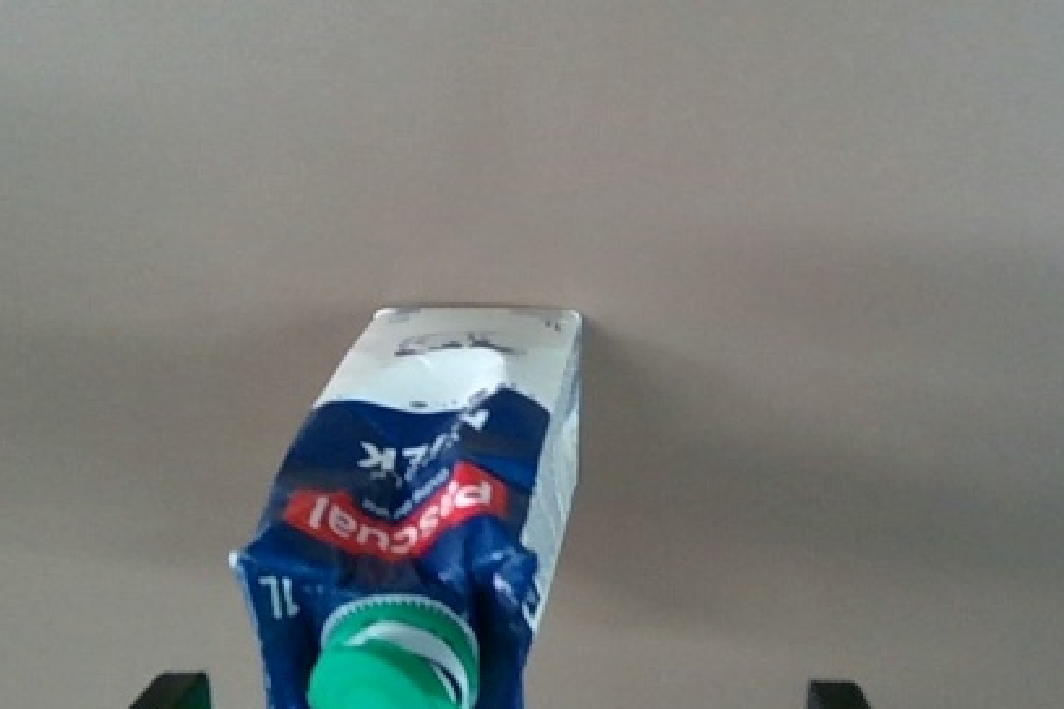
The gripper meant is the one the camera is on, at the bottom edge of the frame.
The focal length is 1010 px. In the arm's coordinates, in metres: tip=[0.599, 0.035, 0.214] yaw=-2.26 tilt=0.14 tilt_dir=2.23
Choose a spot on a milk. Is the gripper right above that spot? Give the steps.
Milk: at (418, 619)
Where the gripper would land: (534, 596)
Error right in the image: about -0.020 m
Error up in the image: about 0.001 m
Image right, in the arm's axes = (cos(yaw), sin(yaw)) = (cos(-2.26), sin(-2.26)) = (-0.636, -0.772)
Image up, in the arm's axes = (-sin(yaw), cos(yaw)) = (0.772, -0.636)
Move = error right * image right + error up * image up = -0.020 * (-0.636, -0.772) + 0.001 * (0.772, -0.636) = (0.013, 0.015) m
New position = tip + move = (0.599, 0.035) + (0.013, 0.015) = (0.612, 0.050) m
Length of the move = sqrt(0.013^2 + 0.015^2) = 0.01985 m
Lined up (within 0.02 m)? 0.01985 < 0.02, so yes
